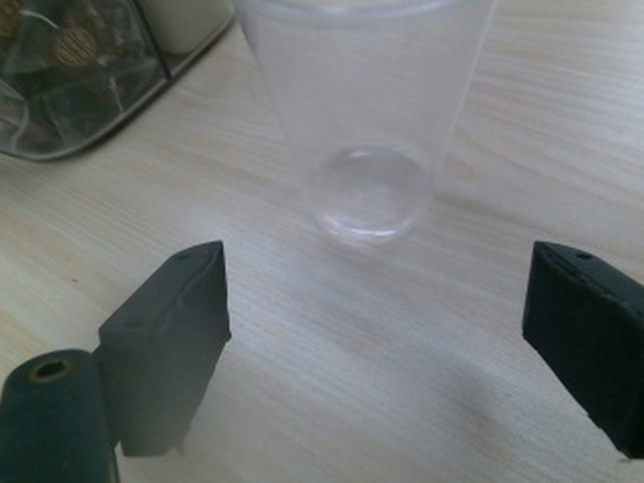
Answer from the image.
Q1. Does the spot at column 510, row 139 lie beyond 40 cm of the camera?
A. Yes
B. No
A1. B. No

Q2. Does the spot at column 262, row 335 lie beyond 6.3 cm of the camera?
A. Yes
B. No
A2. A. Yes

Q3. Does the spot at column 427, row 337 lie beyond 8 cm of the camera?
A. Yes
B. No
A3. A. Yes

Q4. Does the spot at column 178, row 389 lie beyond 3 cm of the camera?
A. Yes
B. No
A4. A. Yes

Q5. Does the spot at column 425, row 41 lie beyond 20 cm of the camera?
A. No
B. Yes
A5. A. No

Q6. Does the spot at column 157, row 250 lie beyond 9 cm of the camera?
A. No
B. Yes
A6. B. Yes

